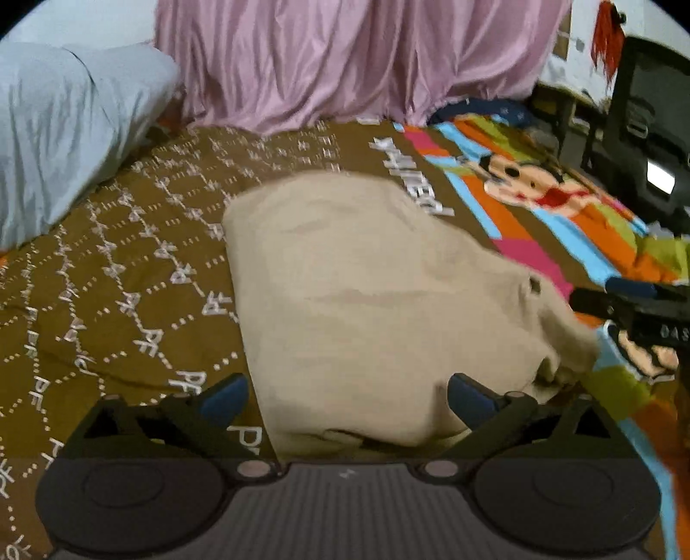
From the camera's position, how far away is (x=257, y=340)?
17.3cm

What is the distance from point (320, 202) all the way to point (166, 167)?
1.670ft

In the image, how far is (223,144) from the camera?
652mm

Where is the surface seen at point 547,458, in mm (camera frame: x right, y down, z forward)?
(44, 36, 54)

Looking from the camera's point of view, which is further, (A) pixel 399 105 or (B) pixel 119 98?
(A) pixel 399 105

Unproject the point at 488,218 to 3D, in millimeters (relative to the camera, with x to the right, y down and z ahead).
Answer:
(240, -137, 494)

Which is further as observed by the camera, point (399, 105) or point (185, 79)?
point (399, 105)

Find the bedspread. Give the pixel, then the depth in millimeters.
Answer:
(108,280), 296 millimeters

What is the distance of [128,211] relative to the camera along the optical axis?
419 mm

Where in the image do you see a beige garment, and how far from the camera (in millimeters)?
[366, 293], 183 millimeters

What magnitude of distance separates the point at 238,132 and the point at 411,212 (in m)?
0.655

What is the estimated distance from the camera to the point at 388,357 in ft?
0.501

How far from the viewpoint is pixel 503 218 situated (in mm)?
503

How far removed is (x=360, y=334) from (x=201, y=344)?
0.156 m

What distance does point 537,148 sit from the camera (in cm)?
71.8

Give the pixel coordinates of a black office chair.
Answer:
(646,129)

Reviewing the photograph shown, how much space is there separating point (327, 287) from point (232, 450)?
0.410 feet

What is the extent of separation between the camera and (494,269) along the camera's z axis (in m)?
0.255

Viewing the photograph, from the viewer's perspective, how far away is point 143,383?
205 mm

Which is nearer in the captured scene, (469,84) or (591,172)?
(591,172)
